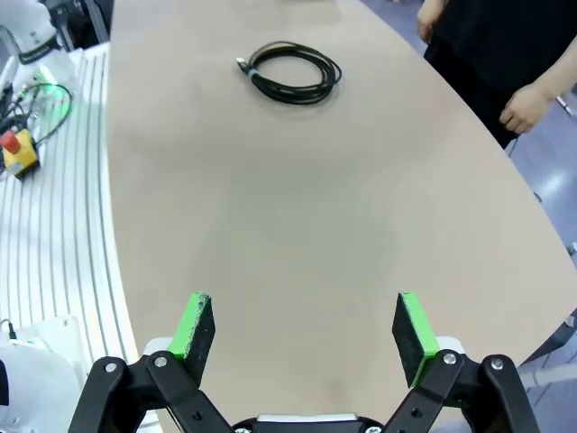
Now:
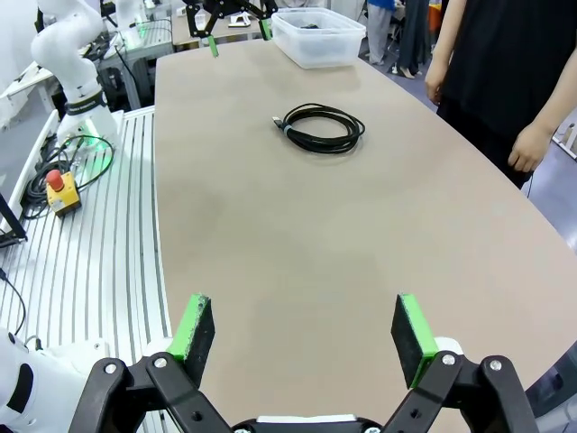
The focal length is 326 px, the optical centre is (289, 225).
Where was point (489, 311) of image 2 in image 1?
[463, 304]
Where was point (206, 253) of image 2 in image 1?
[161, 234]
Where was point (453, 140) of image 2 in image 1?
[443, 91]
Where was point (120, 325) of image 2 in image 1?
[86, 297]
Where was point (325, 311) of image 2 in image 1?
[288, 303]
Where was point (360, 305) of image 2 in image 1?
[325, 295]
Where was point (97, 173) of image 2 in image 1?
[56, 124]
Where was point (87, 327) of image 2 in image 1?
[55, 303]
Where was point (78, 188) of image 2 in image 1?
[36, 143]
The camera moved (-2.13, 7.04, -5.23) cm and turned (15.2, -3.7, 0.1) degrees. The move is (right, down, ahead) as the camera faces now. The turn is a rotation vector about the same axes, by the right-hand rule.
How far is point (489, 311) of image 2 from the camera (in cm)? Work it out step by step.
Same point in image 1: (463, 304)
Lens distortion: too large to triangulate
Estimated depth ≈ 34.2 cm
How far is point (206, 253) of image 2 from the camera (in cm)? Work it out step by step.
Same point in image 1: (161, 234)
Lens distortion: too large to triangulate
Estimated depth ≈ 40.7 cm
